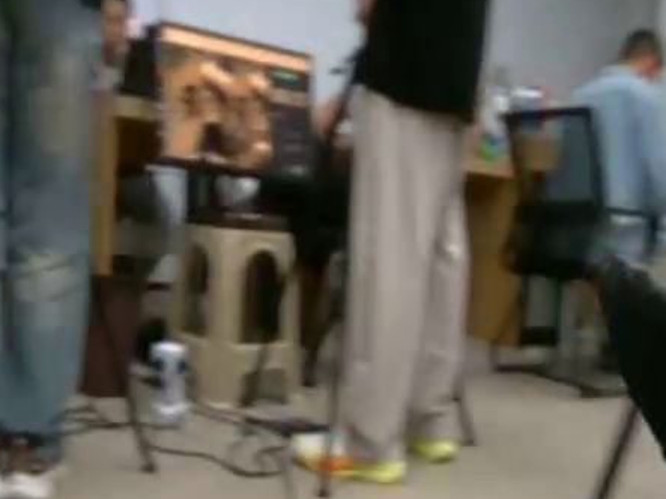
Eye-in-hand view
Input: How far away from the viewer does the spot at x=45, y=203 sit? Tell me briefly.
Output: Roughly 1.30 metres.
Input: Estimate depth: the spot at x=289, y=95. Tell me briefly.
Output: Estimated at 2.43 metres.
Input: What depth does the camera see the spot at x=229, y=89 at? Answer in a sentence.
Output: The spot at x=229, y=89 sits about 2.26 metres away.
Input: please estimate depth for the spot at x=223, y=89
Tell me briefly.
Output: 2.25 metres from the camera.
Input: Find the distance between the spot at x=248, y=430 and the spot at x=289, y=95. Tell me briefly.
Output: Roughly 0.91 metres in a straight line.
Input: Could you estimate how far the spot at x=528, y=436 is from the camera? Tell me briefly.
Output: 2.22 metres or so.
